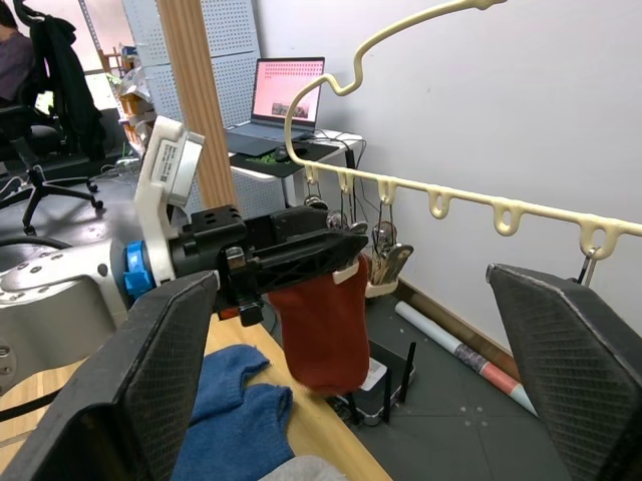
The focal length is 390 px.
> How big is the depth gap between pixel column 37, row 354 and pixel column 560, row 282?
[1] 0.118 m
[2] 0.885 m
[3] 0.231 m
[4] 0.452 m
[1] 0.118 m
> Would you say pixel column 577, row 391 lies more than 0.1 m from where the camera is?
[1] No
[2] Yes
[1] No
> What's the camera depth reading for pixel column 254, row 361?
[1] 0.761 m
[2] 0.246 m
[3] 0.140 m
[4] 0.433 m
[4] 0.433 m
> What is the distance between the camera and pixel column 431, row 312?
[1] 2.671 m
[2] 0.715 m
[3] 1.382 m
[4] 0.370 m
[3] 1.382 m
